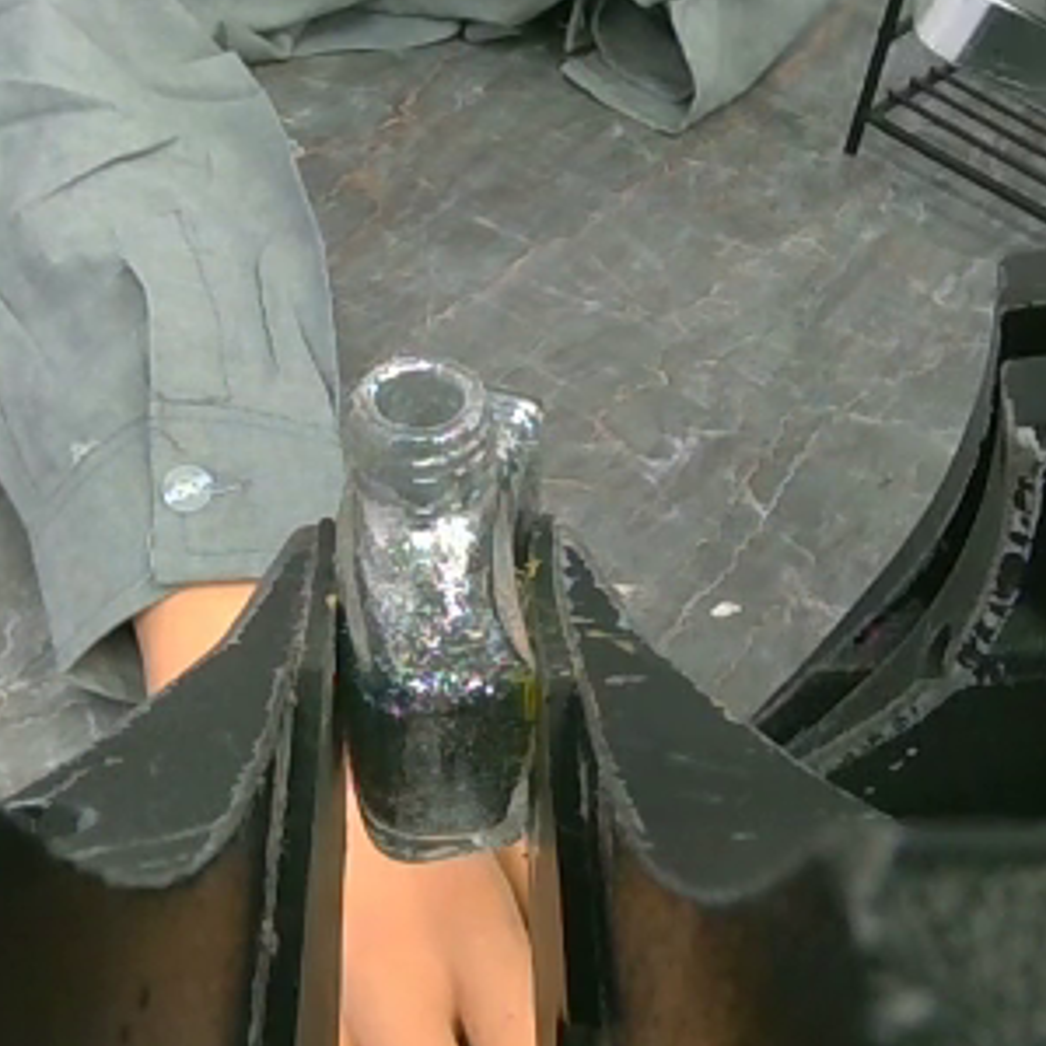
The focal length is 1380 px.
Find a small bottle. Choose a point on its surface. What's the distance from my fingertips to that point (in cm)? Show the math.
Where the fingertips would meet: at (448, 560), depth: about 14.9 cm
Small bottle: at (439, 453), depth: about 11.8 cm
Ahead = object depth - fingertip depth = 11.8 - 14.9 = -3.1 cm
Right of the fingertips: about 0.0 cm
Down from the fingertips: about -1.3 cm
Straight-line distance = sqrt(ahead^2 + right^2 + down^2) = sqrt((-3.1)^2 + 0.0^2 + (-1.3)^2) = 3.4 cm
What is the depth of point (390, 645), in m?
0.114
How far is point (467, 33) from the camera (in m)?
0.563
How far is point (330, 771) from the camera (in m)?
0.099
